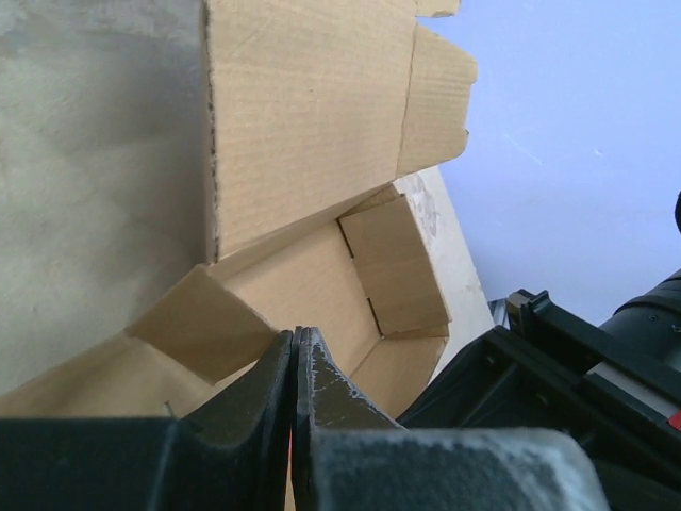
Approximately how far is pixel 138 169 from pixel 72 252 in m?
0.047

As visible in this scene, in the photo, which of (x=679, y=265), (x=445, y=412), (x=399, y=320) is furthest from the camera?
(x=679, y=265)

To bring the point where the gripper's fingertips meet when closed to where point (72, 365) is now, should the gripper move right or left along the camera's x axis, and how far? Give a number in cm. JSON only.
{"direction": "left", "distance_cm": 7.1}

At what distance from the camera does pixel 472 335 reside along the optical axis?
0.517m

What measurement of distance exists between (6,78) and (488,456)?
18.0 cm

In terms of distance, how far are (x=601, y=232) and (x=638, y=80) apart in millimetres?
178

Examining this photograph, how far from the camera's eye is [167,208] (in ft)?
0.619

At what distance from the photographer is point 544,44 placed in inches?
21.05

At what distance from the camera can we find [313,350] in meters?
0.119

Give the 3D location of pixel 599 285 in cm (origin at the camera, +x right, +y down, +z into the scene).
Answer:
(33.9, 4.0, 60.7)

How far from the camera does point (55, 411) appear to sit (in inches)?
5.15

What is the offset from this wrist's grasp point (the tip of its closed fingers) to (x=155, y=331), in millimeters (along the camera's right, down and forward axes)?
(-51, 1, 10)

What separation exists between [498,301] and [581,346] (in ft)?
1.661

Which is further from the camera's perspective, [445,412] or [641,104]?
[641,104]

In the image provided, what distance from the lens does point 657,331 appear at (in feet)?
0.607

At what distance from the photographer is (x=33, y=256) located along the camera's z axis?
0.453 ft

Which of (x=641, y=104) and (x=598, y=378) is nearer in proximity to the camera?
(x=598, y=378)

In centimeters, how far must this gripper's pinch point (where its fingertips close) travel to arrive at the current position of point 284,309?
8.0

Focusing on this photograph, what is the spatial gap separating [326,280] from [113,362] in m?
0.132

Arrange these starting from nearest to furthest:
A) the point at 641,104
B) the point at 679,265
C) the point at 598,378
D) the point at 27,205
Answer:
the point at 27,205 → the point at 598,378 → the point at 641,104 → the point at 679,265

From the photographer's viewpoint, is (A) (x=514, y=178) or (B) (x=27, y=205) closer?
(B) (x=27, y=205)

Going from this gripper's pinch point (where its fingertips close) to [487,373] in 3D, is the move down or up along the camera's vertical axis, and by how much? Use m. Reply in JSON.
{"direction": "down", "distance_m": 0.028}

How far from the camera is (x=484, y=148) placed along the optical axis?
601mm

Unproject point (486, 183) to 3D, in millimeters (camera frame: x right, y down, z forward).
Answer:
(194, -95, 615)

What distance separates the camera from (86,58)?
17.3cm

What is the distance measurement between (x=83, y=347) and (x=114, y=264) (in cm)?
3.2

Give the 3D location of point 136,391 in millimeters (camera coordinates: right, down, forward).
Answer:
(-70, 47, 153)
